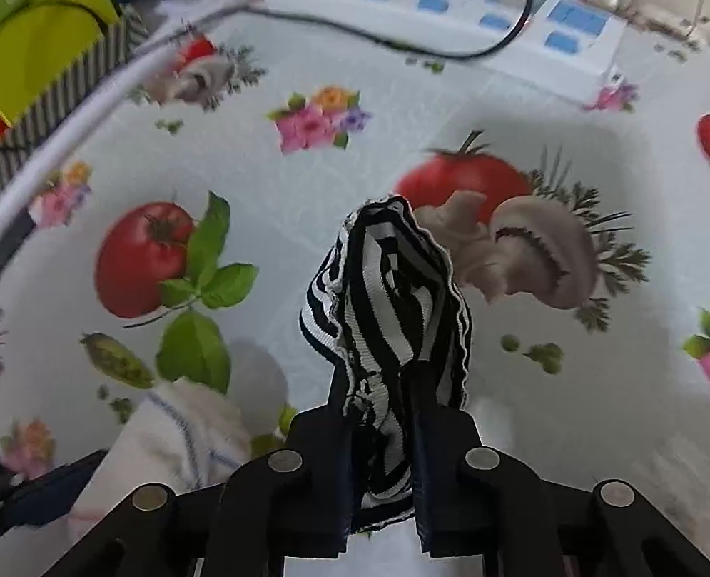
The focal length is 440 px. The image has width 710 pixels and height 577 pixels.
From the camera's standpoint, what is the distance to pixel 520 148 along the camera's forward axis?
20.1 centimetres

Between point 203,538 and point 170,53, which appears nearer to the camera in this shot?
point 203,538

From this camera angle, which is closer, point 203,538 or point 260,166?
point 203,538

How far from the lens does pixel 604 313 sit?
0.160 metres

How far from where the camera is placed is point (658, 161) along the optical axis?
186 mm

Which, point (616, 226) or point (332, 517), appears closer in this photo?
point (332, 517)

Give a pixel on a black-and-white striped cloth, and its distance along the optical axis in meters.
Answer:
(390, 300), 0.127 meters

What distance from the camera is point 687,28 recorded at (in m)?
0.216

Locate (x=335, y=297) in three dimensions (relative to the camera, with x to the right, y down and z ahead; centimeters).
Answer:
(-0.6, 0.3, 12.6)

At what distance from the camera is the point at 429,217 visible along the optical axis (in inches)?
7.55

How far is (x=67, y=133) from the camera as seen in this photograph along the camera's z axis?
28.2 cm

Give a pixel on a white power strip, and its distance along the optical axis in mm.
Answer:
(450, 22), 218 mm

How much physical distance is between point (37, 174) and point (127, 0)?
0.215 metres

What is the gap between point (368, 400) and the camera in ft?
0.368

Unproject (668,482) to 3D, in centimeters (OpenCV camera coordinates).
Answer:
(11.8, 7.7, 12.4)

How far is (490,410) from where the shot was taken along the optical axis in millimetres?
154

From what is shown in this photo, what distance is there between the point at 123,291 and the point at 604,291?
8.98 inches

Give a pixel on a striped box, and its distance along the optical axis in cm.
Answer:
[36,121], 27.3 cm

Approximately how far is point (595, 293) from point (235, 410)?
156mm

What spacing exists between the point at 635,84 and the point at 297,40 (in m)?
0.228
